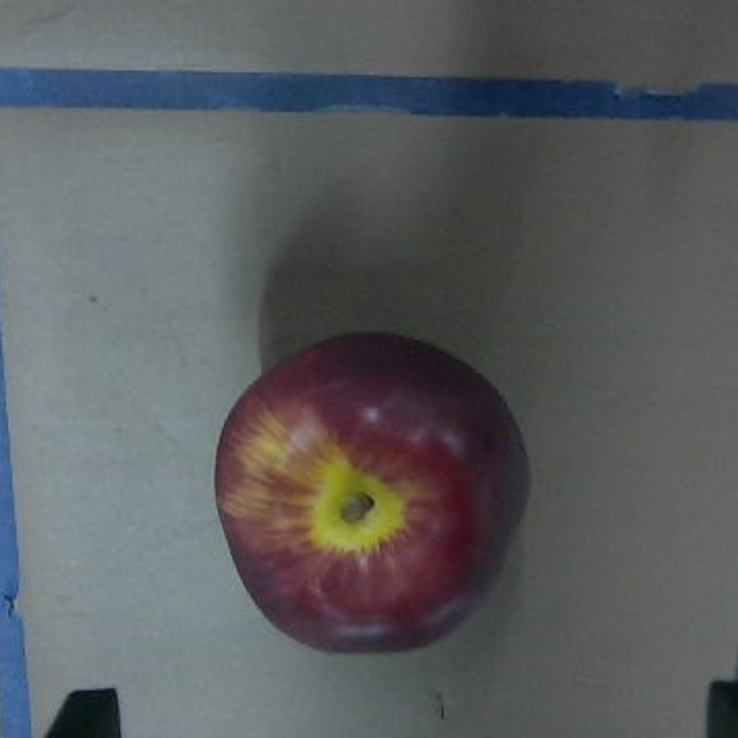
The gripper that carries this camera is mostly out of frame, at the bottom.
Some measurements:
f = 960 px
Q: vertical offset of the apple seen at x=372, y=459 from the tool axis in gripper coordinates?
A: up: 3.0 cm
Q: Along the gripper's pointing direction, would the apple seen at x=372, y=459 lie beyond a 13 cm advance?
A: nope
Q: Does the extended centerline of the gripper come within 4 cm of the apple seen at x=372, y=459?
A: yep
